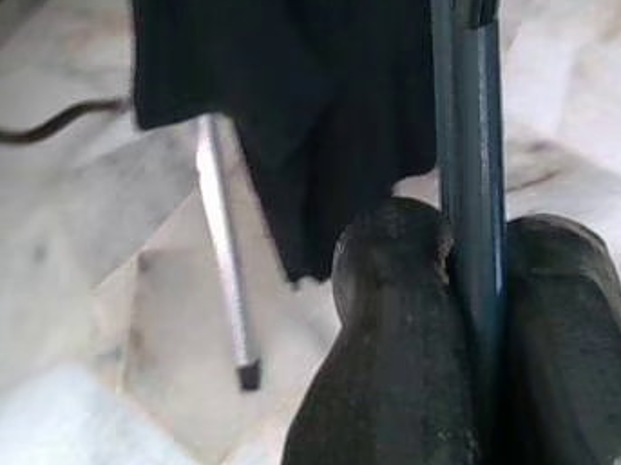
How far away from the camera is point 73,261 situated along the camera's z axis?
3.559ft

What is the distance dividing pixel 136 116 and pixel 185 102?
4.0 centimetres

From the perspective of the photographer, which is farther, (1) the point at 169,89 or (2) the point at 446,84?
(1) the point at 169,89

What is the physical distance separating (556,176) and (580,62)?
253mm

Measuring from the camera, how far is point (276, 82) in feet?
1.855

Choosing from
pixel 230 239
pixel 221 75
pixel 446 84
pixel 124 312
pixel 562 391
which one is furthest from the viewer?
pixel 124 312

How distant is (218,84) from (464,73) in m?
0.519

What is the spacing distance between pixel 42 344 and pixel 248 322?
294 millimetres

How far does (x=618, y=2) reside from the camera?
1225 millimetres

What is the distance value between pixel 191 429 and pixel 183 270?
228 mm

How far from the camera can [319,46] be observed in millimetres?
606

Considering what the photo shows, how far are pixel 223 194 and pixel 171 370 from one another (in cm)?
25.2

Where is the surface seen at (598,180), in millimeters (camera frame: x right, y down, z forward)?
(415, -76, 1011)

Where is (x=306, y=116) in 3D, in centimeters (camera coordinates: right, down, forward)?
(-0.2, -9.5, 60.2)

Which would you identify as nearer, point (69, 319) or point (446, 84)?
point (446, 84)

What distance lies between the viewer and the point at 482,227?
0.243 ft

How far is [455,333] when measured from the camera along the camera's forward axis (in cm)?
6.6

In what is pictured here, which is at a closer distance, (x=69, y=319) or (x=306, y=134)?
(x=306, y=134)

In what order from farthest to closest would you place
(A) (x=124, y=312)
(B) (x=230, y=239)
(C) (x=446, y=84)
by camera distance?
1. (A) (x=124, y=312)
2. (B) (x=230, y=239)
3. (C) (x=446, y=84)

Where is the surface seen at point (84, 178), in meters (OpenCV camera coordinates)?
(-0.343, -0.085, 1.178)

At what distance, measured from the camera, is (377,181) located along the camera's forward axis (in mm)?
816

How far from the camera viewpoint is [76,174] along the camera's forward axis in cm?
118.6

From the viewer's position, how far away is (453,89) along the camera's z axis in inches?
2.99
